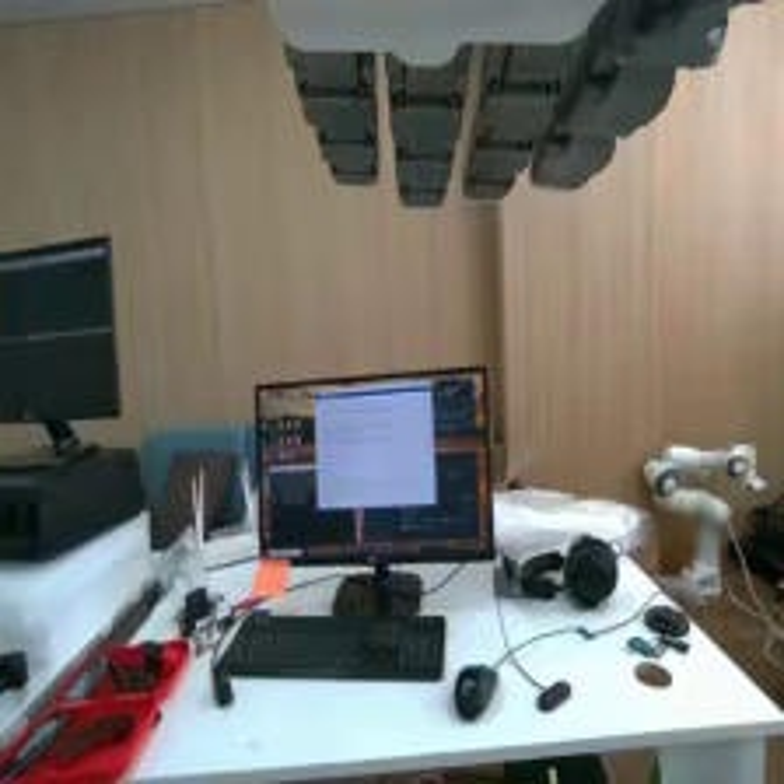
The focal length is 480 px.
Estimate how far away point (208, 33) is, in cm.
276.4
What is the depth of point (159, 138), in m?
2.803
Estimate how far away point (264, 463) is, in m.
1.127
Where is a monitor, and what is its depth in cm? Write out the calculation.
Position in the image: (376, 470)
Endpoints: (259, 484), (486, 470)
Span in pixels = √((486 − 259)² + (484 − 470)²) = 227 px
Actual span ≈ 52.4 cm
Depth = focal length × actual span ÷ span in pixels = 480 × 52.4 ÷ 227 = 110.8 cm
